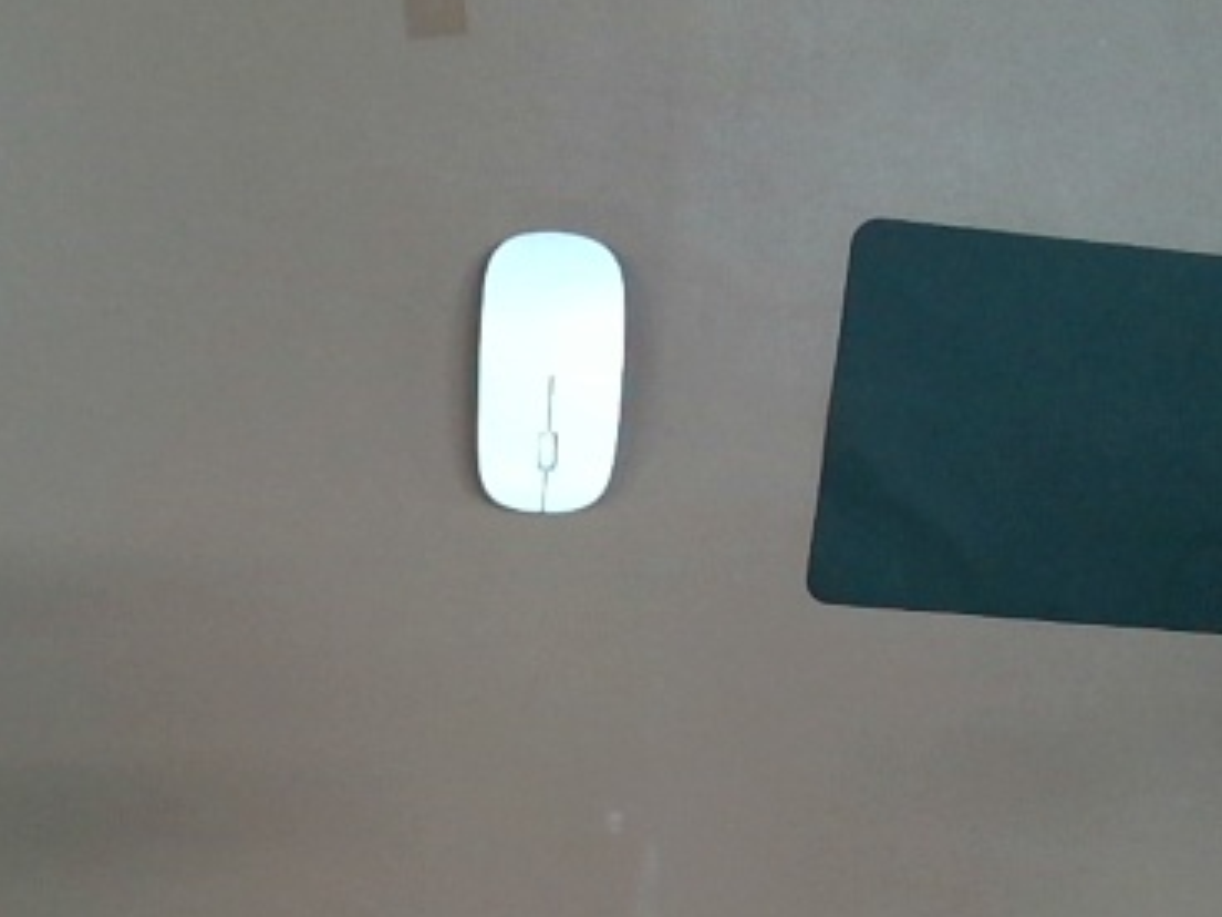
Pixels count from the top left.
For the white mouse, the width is 5.8 centimeters.
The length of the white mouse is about 11.3 centimeters.
